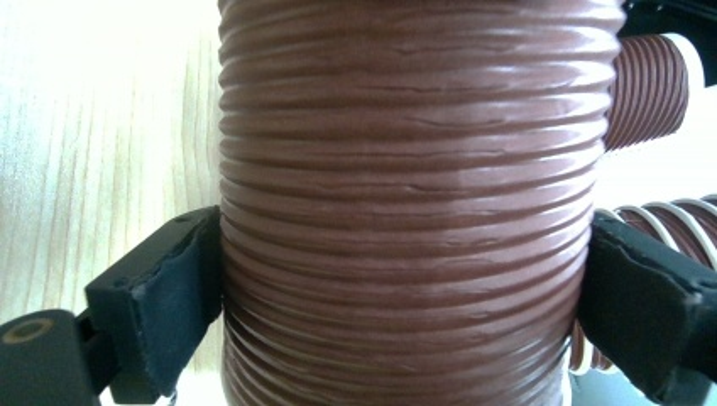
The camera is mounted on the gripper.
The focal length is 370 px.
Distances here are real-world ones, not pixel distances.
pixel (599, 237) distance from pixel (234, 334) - 8 centimetres
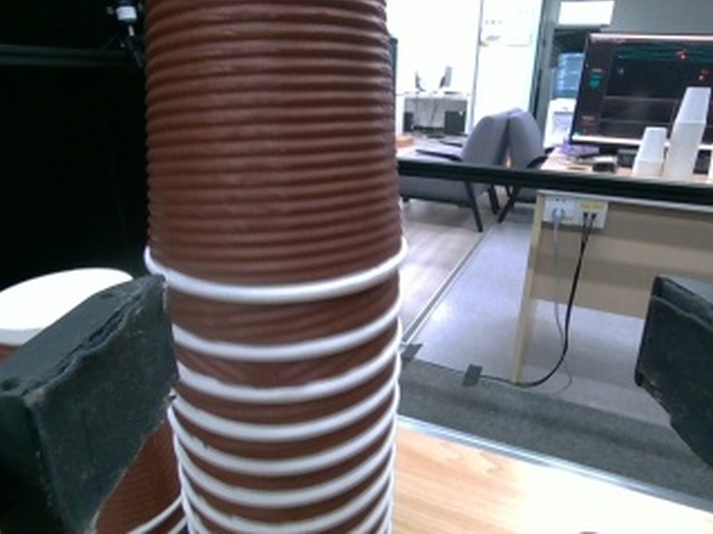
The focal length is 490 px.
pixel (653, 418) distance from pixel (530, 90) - 381 centimetres
